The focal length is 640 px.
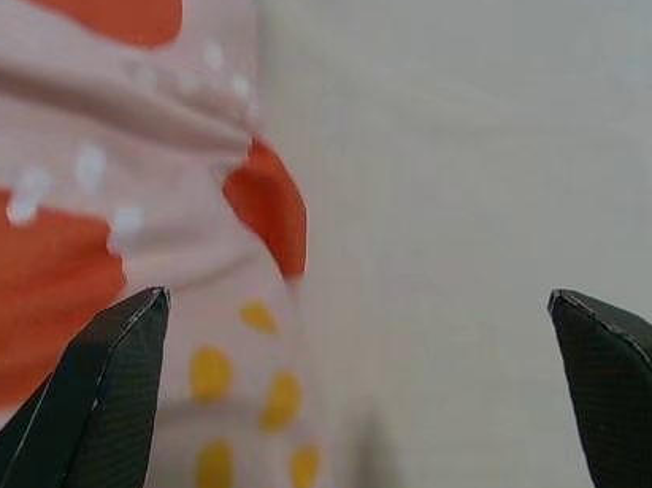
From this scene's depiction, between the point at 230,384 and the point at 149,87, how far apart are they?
9.0 centimetres

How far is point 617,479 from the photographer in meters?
0.091

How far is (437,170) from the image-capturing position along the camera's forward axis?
0.286m

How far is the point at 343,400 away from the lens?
0.234 m

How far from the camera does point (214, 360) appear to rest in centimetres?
16.5

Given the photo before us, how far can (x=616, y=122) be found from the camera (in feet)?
0.965

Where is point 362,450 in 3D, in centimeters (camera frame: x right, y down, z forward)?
(1.2, 7.1, 22.3)

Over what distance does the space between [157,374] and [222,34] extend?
16.8 cm

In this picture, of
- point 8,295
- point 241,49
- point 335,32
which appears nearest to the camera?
point 8,295

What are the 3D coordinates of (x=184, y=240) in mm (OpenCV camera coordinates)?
(-39, -1, 175)

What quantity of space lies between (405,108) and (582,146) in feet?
0.270

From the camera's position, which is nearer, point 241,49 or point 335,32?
point 241,49

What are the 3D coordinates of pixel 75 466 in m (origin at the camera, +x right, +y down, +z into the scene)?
(-0.028, 0.025, 0.071)

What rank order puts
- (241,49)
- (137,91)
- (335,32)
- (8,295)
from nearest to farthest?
(8,295) < (137,91) < (241,49) < (335,32)

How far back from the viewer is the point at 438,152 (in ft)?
0.954

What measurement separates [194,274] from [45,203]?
4.3 centimetres

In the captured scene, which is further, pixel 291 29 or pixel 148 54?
pixel 291 29

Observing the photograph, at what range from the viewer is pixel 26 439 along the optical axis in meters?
0.073

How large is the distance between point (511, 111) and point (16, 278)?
23.7cm

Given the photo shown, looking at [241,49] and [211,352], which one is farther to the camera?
[241,49]

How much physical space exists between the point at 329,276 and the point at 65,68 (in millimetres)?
134

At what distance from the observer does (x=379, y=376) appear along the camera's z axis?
0.776 ft

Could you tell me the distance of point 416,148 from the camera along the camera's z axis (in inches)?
11.56
